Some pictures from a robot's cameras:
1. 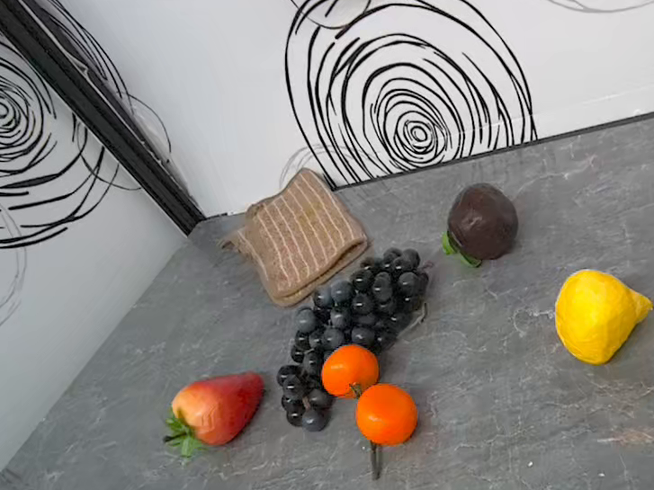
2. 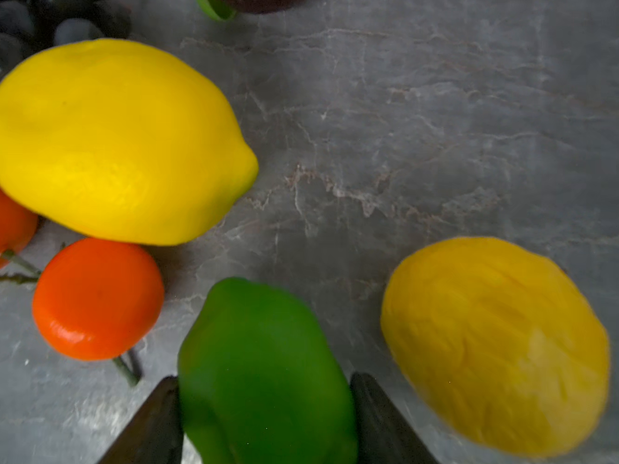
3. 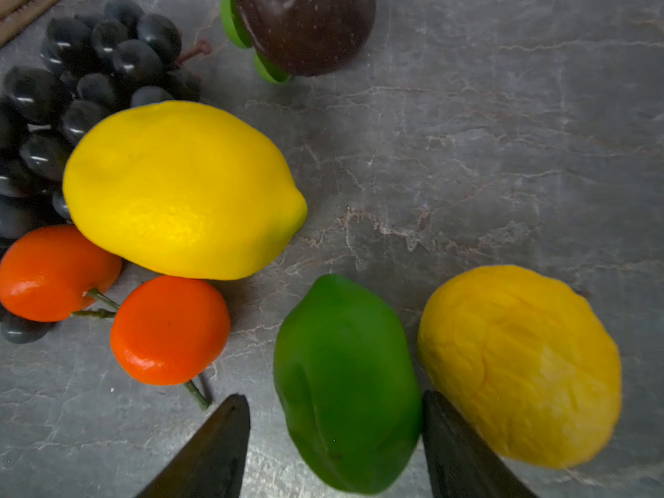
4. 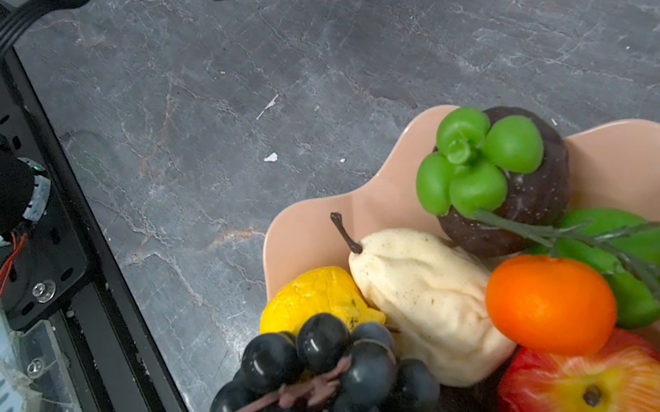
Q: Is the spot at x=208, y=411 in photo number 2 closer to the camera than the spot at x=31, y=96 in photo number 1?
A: Yep.
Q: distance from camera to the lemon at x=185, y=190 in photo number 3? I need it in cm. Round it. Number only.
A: 9
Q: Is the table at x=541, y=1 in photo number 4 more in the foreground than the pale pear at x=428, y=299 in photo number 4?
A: Nope.
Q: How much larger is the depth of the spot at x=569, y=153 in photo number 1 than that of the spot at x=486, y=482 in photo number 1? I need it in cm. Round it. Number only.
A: 20
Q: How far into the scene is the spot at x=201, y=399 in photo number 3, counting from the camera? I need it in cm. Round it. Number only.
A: 13
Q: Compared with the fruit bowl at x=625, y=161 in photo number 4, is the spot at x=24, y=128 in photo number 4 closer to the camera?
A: Nope.
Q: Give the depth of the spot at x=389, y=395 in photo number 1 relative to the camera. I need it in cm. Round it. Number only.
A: 42
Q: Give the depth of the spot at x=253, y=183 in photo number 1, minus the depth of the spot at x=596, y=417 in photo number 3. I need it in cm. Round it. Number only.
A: 88
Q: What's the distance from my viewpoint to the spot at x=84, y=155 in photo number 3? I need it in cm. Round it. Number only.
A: 9
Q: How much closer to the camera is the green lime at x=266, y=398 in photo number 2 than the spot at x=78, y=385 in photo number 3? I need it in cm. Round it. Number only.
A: 7
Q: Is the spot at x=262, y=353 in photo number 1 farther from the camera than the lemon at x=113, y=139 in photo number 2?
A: Yep.
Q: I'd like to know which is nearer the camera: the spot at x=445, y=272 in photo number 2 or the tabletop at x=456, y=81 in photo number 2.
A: spot at x=445, y=272 in photo number 2
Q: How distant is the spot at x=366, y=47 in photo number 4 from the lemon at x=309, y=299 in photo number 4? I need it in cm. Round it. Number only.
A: 21
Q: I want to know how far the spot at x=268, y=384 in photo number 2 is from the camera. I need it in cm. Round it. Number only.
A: 8
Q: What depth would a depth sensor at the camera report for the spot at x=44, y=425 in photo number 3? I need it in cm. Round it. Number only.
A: 15
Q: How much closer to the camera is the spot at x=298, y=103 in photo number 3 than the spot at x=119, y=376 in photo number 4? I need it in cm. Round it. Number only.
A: 12
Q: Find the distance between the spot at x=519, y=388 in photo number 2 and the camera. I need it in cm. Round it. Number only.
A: 8
